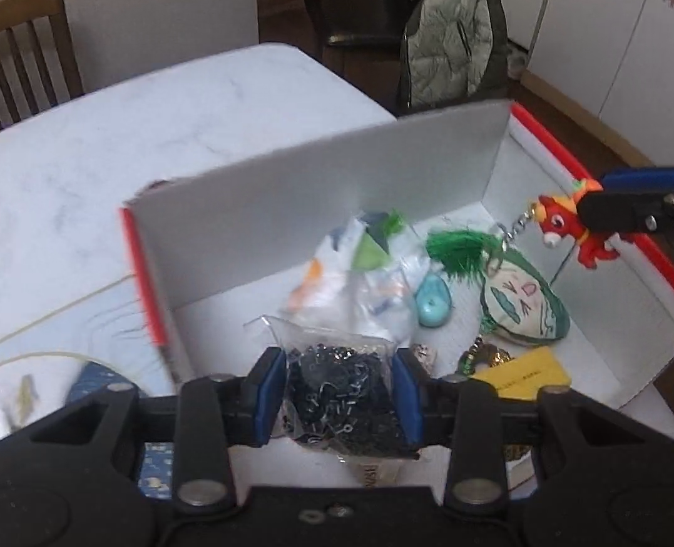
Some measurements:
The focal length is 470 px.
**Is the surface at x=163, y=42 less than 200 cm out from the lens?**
Yes

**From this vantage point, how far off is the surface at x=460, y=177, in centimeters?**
I'd estimate 36 cm.

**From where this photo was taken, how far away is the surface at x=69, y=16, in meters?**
0.89 m, roughly.

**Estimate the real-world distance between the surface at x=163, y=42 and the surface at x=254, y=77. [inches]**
That's roughly 33 in.

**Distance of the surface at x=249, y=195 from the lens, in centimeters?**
It's roughly 28 cm from the lens.

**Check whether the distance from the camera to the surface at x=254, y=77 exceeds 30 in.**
No

